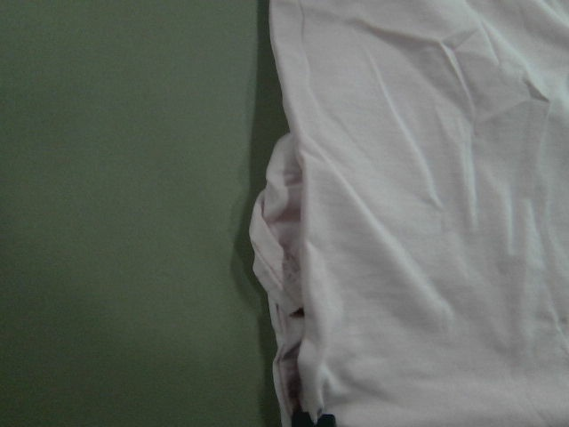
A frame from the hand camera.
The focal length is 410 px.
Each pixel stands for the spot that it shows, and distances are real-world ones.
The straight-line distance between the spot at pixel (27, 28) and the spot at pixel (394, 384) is 21.1 cm.
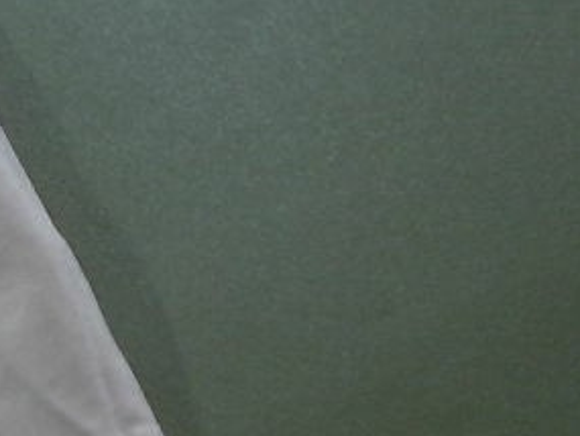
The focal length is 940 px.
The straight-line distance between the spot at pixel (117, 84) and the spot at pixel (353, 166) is 5.0 cm.
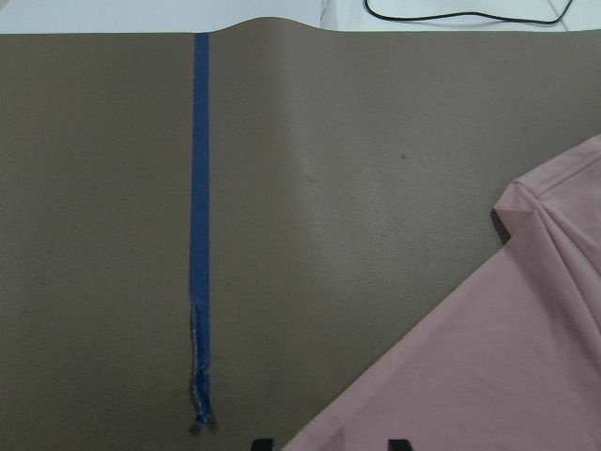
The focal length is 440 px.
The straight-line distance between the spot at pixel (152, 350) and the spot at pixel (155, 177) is 9.7 cm.
